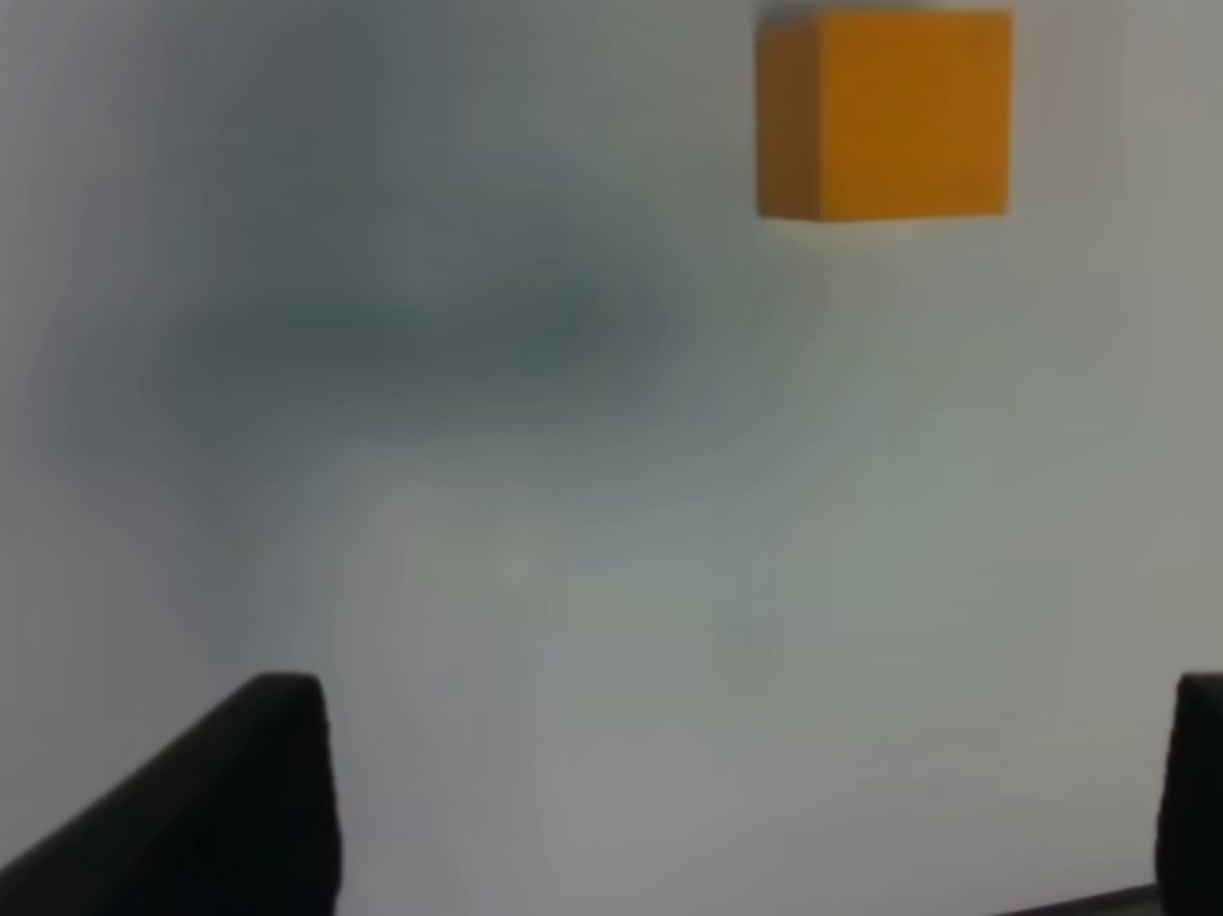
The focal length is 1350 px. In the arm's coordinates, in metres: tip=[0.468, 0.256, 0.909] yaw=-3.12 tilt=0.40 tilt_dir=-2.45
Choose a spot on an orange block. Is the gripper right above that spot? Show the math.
Orange block: pixel (883, 104)
Where the gripper would land: (485, 409)
Gap right in the image: about 0.077 m
Gap up in the image: about 0.061 m
Image right, in the arm's axes = (cos(yaw), sin(yaw)) = (cos(-3.12), sin(-3.12)) = (-1.000, -0.022)
Image up, in the arm's axes = (-sin(yaw), cos(yaw)) = (0.022, -1.000)
Move = gap right * image right + gap up * image up = 0.077 * (-1.000, -0.022) + 0.061 * (0.022, -1.000) = (-0.076, -0.063) m
New position = tip + move = (0.468, 0.256) + (-0.076, -0.063) = (0.392, 0.193) m
Length of the move = sqrt((-0.076)^2 + (-0.063)^2) = 0.099 m
Lined up (within 0.02 m)? 0.099 >= 0.02, so no
